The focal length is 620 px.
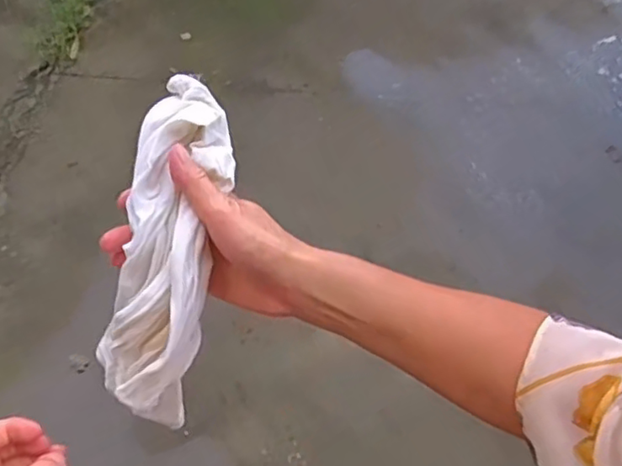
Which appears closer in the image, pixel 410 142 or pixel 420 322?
pixel 420 322

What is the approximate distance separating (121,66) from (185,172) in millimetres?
2182

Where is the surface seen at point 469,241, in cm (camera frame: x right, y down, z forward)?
(48.1, 2.7, 191.0)

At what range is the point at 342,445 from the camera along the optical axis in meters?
1.59

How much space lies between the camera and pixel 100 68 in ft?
7.88

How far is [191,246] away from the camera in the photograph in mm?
429

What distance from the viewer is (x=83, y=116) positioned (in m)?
2.19

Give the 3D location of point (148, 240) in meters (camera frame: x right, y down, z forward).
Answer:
(-0.113, 0.005, 0.429)

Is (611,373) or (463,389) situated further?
(463,389)

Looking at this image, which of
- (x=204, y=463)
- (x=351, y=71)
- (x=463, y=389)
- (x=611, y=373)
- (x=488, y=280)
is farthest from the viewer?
(x=351, y=71)

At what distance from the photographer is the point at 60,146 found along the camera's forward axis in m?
2.08

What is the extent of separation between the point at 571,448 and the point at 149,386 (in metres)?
0.29

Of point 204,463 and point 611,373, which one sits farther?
point 204,463

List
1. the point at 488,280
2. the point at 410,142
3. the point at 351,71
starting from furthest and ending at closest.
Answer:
the point at 351,71 → the point at 410,142 → the point at 488,280

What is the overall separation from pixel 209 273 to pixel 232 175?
7.8 cm

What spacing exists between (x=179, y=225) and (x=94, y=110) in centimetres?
196.8

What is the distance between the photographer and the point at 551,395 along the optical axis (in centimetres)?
39.4

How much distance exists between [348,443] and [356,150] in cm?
99.5

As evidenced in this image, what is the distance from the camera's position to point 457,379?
1.398 ft

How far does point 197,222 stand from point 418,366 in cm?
18.3

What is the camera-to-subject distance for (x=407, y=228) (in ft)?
6.54

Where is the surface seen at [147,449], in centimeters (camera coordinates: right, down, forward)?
(-40.2, 53.3, 151.2)

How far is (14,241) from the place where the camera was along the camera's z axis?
1.82m
